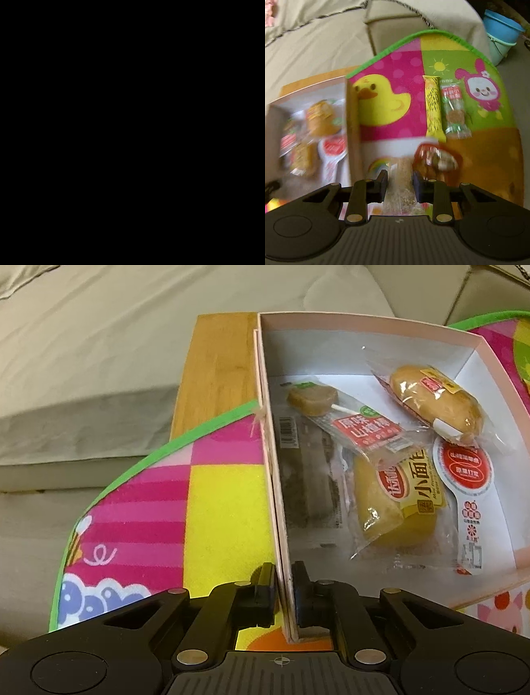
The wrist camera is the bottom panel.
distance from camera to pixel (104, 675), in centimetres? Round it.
5 cm

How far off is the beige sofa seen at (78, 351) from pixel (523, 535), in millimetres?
516 mm

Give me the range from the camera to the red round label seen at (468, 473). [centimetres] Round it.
18 cm

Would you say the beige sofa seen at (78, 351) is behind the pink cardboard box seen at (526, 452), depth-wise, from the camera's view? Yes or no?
yes

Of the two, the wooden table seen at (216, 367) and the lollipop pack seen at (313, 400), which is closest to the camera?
the lollipop pack

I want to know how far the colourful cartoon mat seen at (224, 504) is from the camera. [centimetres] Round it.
20 cm

